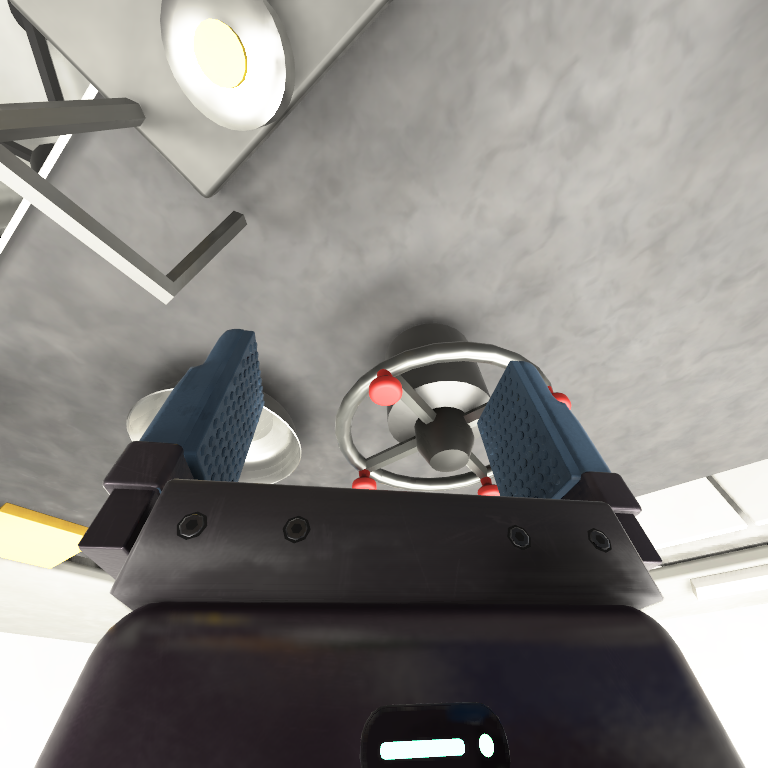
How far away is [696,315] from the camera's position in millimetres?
394

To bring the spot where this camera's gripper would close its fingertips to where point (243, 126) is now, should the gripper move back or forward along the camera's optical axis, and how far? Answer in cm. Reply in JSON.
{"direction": "forward", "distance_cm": 8.2}

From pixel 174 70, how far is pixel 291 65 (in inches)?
2.78

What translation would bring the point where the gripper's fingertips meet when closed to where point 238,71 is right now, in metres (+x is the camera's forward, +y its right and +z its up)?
(0.058, -0.084, 0.183)

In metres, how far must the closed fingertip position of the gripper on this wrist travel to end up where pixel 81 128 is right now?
0.236

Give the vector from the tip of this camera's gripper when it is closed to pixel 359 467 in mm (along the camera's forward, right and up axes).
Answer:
(216, -25, -90)

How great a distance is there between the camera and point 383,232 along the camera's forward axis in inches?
12.50

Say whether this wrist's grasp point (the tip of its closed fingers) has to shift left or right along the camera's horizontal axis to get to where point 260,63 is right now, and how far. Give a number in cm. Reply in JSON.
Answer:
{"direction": "left", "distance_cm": 7.2}

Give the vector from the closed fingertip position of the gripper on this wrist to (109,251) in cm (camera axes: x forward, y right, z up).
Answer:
(3.2, -13.8, 6.7)

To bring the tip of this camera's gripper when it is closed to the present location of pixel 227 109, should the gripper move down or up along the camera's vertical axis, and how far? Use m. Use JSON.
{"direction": "up", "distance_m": 0.174}

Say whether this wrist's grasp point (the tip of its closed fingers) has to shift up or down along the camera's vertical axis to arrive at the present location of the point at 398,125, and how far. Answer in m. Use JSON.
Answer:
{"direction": "up", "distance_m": 0.210}

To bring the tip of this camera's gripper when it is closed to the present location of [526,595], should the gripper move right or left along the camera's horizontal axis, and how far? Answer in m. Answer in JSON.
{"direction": "right", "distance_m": 0.026}

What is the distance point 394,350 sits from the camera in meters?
0.370

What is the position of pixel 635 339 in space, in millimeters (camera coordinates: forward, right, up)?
(415, 324, 57)

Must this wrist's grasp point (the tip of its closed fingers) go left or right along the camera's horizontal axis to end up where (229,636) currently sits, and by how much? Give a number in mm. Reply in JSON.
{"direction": "left", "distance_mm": 21}

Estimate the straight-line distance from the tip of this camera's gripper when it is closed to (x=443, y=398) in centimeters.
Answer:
18.5

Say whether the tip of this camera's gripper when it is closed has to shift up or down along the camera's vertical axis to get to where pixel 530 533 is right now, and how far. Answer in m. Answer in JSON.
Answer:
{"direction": "down", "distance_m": 0.031}

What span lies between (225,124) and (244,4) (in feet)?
0.192

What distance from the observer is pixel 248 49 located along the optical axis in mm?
187

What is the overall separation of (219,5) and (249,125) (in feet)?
0.169
